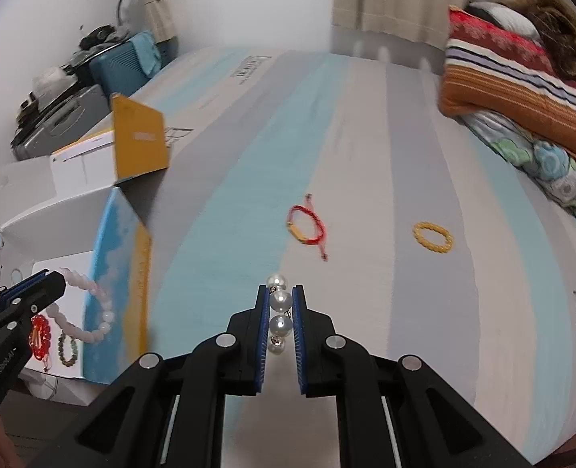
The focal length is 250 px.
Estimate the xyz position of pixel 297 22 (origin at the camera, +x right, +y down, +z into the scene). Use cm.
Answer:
(4.6, -93.9, 80.2)

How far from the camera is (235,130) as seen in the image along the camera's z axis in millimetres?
541

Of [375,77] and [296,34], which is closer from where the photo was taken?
[375,77]

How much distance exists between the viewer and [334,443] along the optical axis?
18.9 cm

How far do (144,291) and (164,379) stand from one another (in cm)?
27.8

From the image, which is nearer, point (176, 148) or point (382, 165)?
point (382, 165)

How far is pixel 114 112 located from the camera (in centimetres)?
22.6

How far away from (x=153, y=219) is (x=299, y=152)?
30.3 cm

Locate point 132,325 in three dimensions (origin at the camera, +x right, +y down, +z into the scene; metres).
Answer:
(-0.184, 0.109, 0.239)

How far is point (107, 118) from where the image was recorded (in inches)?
24.39

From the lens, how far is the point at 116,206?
0.814 feet

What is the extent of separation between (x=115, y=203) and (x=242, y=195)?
20.7 cm

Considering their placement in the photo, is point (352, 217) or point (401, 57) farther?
point (401, 57)

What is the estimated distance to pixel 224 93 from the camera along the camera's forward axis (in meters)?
0.692

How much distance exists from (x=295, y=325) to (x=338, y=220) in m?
0.290

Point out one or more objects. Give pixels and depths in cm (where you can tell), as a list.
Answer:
- red cord bracelet [307, 228]
- yellow bead bracelet [433, 237]
- box [56, 188]
- white pearl earring [282, 311]: 11.6 cm

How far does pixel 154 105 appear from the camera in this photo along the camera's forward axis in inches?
26.69

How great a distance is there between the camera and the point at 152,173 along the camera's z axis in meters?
0.446
